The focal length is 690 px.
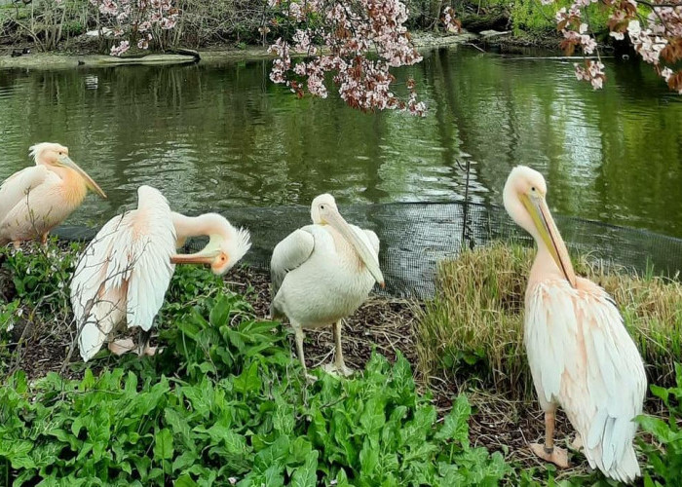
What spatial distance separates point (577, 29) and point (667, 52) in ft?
3.45

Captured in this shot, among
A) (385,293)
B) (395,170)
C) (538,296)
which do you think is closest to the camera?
(538,296)

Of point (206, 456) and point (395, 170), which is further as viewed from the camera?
point (395, 170)

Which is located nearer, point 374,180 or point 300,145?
point 374,180

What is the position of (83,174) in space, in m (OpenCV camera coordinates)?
(-1.99, -0.53, 5.30)

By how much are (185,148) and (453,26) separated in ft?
25.3

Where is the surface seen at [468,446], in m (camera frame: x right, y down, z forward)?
(0.48, 0.76, 2.58)

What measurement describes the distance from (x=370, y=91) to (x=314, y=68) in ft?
4.25

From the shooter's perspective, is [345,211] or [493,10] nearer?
[345,211]

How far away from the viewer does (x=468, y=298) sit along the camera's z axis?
12.3 feet

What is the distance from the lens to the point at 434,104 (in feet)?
50.3

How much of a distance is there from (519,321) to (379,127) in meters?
10.1

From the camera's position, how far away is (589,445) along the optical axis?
2375mm

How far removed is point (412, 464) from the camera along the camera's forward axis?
2.30m

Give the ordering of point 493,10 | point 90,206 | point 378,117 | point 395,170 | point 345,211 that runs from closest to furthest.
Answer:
1. point 345,211
2. point 90,206
3. point 395,170
4. point 378,117
5. point 493,10

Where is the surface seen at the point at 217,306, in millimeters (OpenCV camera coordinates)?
(-565, 288, 3145)

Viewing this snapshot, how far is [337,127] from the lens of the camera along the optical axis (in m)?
13.2

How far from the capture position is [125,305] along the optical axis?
332 centimetres

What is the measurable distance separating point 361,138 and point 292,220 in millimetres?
7168

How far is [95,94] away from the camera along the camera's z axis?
17.6 m

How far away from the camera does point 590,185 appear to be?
9.38 m

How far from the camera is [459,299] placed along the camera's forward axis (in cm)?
379

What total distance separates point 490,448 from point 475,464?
429 millimetres
